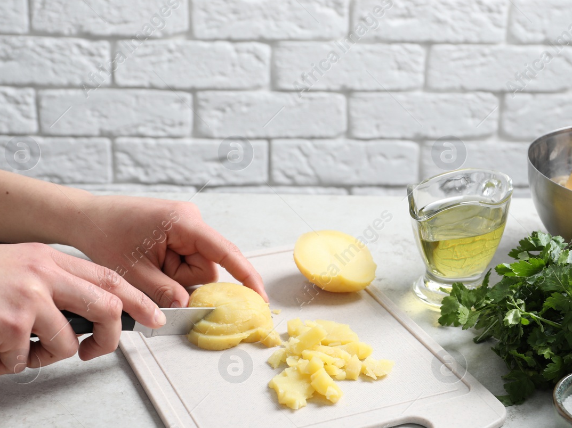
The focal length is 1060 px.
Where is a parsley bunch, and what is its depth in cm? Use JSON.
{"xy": [556, 314], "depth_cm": 78.7}
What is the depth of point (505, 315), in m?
0.78
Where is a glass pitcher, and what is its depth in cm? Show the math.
Pixel: (457, 227)
Opposite edges: (432, 305), (477, 169)
Size in the image = √((477 − 432)² + (305 − 169)²) = 143 px
Actual size ≈ 12.2 cm
Depth = focal length × actual size ÷ size in the image = 1060 × 12.2 ÷ 143 = 90.4 cm
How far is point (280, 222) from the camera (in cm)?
105.6
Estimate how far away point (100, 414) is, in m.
0.75
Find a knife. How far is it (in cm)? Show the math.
Pixel: (171, 324)
Opposite edges: (31, 335), (214, 307)
Size in the image = √((214 − 31)² + (335 − 307)²) = 185 px
Actual size ≈ 14.2 cm
Depth = focal length × actual size ÷ size in the image = 1060 × 14.2 ÷ 185 = 81.4 cm
